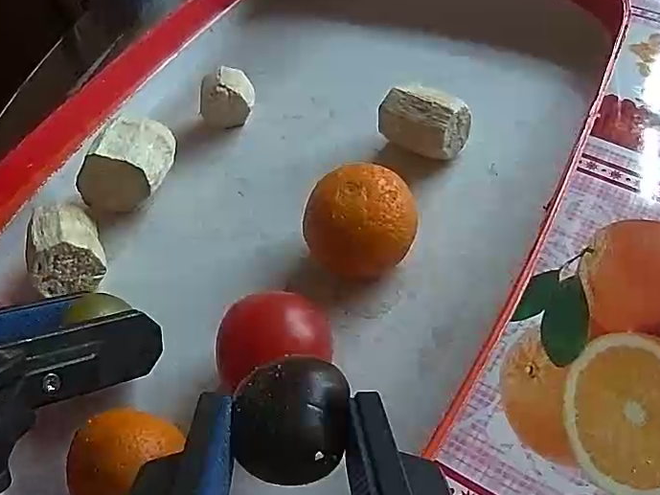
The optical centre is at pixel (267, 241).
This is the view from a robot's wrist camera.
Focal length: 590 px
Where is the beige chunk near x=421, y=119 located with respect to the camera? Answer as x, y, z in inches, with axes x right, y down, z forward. (1.8, -1.8, 7.5)
